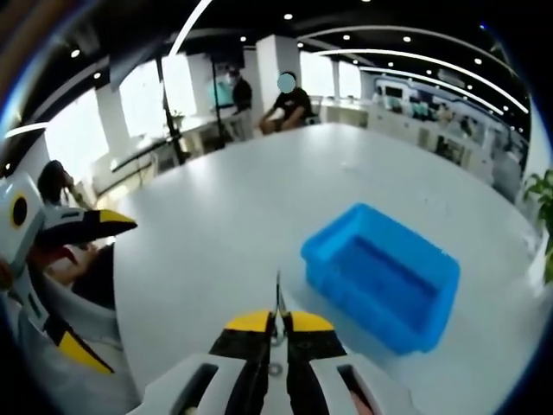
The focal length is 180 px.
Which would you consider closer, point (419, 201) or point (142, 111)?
point (419, 201)

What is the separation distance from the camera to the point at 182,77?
8.421ft

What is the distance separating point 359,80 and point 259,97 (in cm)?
359.5

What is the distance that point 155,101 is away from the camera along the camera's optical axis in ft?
7.86

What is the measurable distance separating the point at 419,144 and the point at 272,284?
2.71 meters

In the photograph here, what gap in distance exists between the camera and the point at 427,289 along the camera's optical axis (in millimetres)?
169

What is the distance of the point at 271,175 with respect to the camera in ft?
1.45

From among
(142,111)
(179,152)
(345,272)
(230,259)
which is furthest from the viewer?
(142,111)

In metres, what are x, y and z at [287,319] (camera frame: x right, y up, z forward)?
(0.005, -0.052, 0.088)

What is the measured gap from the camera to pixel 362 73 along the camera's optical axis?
399.6 cm

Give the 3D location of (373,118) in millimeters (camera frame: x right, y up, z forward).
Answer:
(1312, 1419, 1990)

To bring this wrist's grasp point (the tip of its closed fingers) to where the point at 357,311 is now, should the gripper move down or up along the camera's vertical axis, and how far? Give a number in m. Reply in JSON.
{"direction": "down", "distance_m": 0.029}

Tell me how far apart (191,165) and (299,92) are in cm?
175.6

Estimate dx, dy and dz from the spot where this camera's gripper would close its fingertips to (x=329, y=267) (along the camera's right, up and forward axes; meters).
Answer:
(0.043, 0.019, 0.036)

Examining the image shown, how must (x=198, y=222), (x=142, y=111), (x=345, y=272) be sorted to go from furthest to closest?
(x=142, y=111), (x=198, y=222), (x=345, y=272)

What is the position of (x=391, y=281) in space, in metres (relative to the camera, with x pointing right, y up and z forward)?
(0.145, -0.077, 0.193)

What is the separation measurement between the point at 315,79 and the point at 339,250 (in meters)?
5.33

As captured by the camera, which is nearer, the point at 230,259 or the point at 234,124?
the point at 230,259

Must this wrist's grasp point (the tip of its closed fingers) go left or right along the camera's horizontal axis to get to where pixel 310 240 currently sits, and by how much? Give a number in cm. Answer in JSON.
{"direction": "right", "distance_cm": 3.0}

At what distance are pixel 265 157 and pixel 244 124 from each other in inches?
73.54

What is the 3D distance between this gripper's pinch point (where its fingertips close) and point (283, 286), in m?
0.09

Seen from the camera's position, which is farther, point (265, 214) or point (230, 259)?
point (265, 214)

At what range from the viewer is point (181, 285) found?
21.7 centimetres

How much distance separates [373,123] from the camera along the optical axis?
202.8 centimetres

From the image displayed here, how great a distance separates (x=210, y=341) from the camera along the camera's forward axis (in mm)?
159

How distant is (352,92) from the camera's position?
443.5cm

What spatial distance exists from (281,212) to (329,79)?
5667mm
